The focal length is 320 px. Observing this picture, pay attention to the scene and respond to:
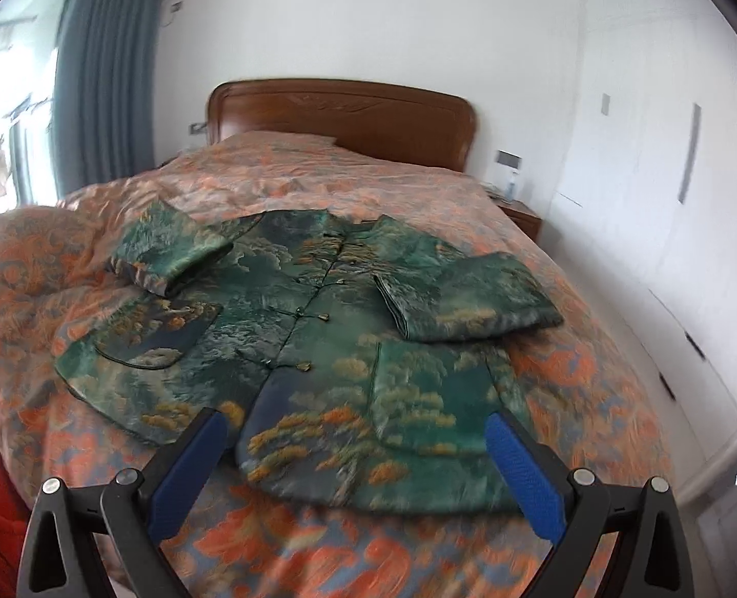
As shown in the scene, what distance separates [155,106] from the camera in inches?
68.76

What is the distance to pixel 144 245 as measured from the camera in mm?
448

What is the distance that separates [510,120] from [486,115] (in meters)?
0.175

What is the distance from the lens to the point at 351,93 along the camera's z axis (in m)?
1.686

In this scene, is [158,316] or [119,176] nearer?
[158,316]

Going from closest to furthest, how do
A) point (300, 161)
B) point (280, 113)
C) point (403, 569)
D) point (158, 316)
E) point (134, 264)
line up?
point (403, 569)
point (158, 316)
point (134, 264)
point (300, 161)
point (280, 113)

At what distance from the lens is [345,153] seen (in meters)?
1.642

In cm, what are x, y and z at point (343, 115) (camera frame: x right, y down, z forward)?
(-14.6, -116.3, 174.7)

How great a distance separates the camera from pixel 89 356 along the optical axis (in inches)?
10.14

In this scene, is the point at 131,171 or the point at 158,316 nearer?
the point at 158,316

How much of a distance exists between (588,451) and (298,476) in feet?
1.048

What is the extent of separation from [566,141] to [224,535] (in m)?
2.558

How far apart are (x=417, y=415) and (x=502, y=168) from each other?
2.133 metres

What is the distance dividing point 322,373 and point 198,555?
0.705 feet

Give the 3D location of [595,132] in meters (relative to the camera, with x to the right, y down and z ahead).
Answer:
(1.425, -1.061, 1.386)

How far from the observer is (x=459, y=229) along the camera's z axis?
0.803m

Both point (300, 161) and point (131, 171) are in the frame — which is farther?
point (131, 171)

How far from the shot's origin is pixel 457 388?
310 mm

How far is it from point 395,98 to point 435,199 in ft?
3.513

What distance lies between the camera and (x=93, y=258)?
49.0 centimetres

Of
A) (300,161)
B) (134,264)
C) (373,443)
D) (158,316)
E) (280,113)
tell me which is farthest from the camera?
(280,113)

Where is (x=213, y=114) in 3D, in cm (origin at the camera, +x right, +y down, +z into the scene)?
(-106.1, -132.4, 175.0)

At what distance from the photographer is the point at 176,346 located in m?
0.304
